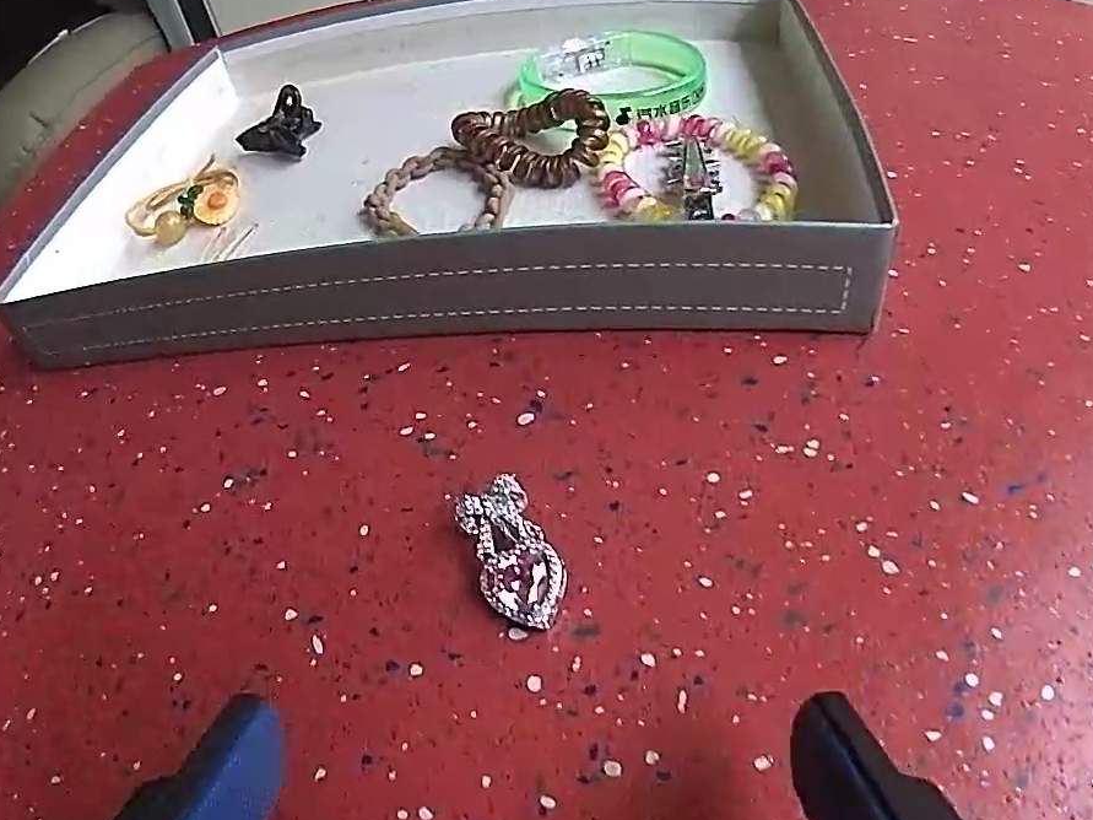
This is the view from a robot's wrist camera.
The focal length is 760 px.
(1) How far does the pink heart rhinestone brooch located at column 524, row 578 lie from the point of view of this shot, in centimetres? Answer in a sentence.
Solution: The pink heart rhinestone brooch located at column 524, row 578 has a depth from the camera of 15.7 centimetres.
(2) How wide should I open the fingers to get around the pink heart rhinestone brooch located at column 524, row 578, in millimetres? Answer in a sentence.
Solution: To fit around the pink heart rhinestone brooch located at column 524, row 578, the fingers should spread 16 millimetres.
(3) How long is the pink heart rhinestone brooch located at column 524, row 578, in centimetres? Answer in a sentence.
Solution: The object referred to as the pink heart rhinestone brooch located at column 524, row 578 is roughly 3.2 centimetres long.
